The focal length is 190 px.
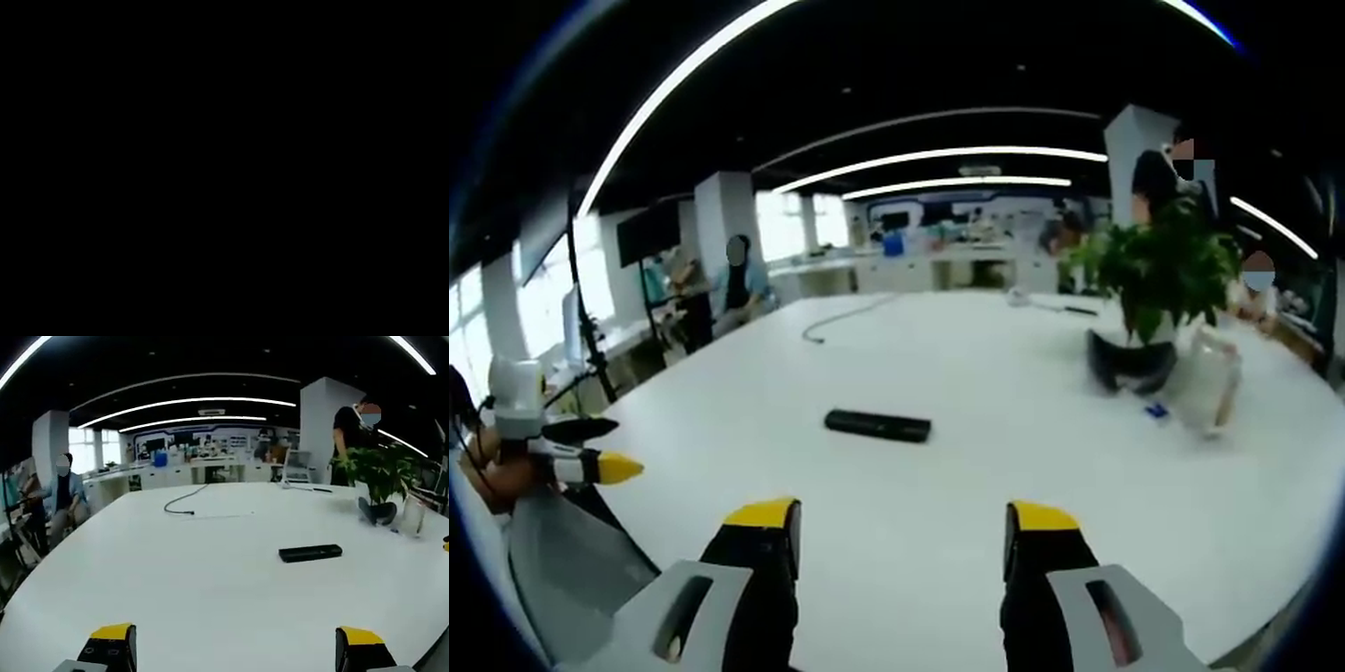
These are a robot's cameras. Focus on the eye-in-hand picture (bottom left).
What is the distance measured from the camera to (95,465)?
3.93 metres

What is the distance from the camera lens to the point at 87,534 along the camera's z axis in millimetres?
527

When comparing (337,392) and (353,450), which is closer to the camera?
(353,450)

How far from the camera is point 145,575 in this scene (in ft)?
1.06

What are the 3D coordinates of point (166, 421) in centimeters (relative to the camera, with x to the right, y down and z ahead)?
(-169.3, -245.7, 497.2)

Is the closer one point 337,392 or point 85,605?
point 85,605

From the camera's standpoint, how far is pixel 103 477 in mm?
2650

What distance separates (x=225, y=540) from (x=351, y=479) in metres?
0.59

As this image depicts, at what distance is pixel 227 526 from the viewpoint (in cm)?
53.3

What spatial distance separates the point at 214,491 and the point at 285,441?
4.33 meters

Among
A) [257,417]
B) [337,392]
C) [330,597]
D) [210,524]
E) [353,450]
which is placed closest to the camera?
[330,597]

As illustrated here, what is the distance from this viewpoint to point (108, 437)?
14.721 ft

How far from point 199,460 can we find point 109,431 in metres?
3.64

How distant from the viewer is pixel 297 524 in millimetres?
530

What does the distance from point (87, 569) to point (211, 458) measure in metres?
2.90

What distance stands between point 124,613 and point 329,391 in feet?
10.95

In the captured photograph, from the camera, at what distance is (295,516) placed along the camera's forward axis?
593mm

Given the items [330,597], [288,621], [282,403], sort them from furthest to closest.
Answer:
[282,403] > [330,597] > [288,621]

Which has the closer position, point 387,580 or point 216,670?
point 216,670

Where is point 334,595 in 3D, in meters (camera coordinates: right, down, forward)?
(0.179, 0.145, 0.244)

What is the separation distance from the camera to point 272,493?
892 mm

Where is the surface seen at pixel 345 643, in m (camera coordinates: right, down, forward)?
(0.061, 0.068, 0.061)

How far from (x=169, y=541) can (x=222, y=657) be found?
333mm
